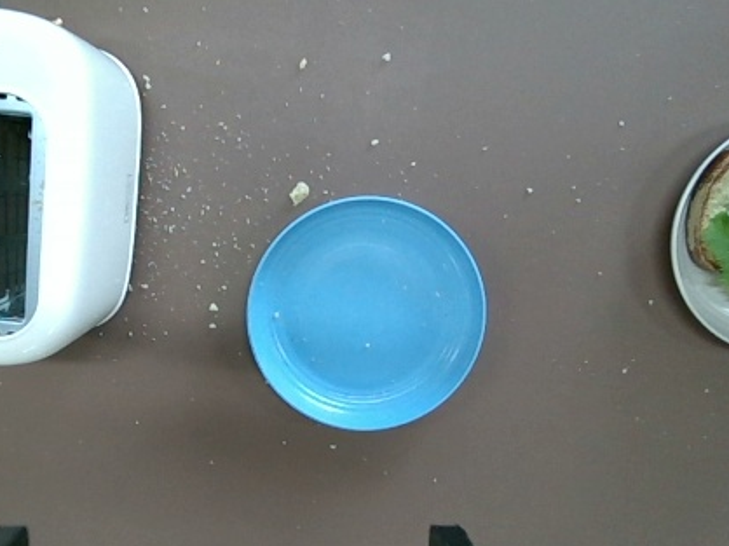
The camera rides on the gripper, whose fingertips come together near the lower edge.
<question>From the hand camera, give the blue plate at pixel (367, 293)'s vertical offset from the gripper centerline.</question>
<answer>Up 1.8cm</answer>
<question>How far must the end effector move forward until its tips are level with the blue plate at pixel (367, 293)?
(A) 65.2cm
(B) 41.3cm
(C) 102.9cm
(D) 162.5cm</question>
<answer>(B) 41.3cm</answer>
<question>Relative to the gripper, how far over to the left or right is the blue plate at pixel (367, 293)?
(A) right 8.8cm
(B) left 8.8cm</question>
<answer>(A) right 8.8cm</answer>
